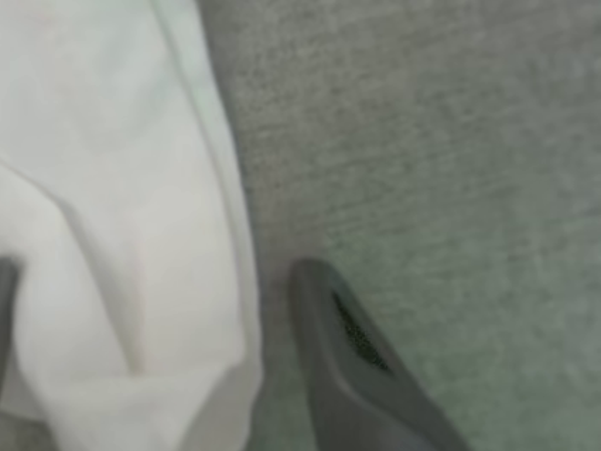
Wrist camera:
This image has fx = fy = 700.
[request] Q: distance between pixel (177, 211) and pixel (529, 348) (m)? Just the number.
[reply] 0.052
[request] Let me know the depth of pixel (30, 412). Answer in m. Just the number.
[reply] 0.096
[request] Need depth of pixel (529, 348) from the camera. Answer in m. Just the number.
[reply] 0.103
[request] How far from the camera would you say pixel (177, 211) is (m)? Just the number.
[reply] 0.098
